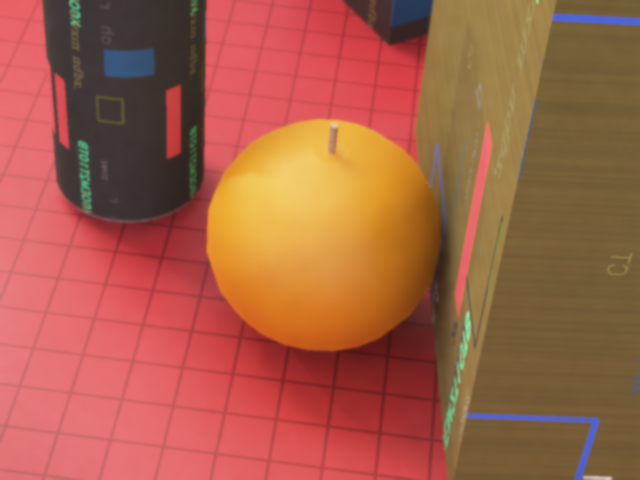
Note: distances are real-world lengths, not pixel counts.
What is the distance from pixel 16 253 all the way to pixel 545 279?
20.3cm

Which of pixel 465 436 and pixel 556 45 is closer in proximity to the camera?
pixel 556 45

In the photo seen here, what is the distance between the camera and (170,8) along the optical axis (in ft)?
1.423

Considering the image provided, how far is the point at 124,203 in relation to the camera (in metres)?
0.481

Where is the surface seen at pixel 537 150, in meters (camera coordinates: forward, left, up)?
(0.324, -0.050, 0.021)

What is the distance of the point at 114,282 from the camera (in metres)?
0.471

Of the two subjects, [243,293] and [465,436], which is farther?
[243,293]

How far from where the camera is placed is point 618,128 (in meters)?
0.320

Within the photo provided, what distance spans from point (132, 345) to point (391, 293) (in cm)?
8.9

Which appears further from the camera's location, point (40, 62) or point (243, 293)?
point (40, 62)

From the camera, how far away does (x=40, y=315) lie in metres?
0.458

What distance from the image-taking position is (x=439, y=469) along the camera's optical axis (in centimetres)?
42.3

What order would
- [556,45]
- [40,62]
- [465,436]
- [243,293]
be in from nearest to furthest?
[556,45] < [465,436] < [243,293] < [40,62]

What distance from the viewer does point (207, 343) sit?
45.4 centimetres

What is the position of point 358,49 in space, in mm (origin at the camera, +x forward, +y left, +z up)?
(579, -16, 79)

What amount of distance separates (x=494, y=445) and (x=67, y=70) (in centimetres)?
18.0

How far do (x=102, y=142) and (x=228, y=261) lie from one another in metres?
0.071

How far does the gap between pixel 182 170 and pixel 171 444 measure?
104 millimetres

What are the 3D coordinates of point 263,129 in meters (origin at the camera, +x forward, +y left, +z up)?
(0.536, 0.022, 0.042)

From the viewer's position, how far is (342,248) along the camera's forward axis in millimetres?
409

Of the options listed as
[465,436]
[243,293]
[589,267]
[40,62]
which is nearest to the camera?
[589,267]

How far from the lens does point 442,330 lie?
44.3 centimetres

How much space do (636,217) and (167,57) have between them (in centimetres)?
17.2
